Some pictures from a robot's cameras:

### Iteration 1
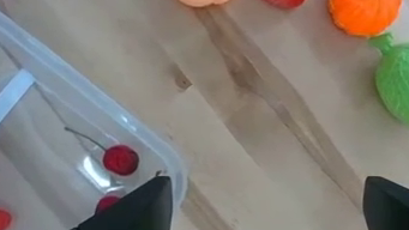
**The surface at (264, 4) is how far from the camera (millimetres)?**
297 mm


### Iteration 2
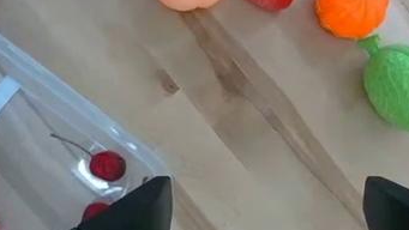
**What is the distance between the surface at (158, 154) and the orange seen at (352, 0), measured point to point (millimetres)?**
174 mm

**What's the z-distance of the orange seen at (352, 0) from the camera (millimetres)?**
266 mm

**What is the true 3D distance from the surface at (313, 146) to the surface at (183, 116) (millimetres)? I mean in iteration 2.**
102 mm

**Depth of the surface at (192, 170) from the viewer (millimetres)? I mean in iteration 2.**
287 mm

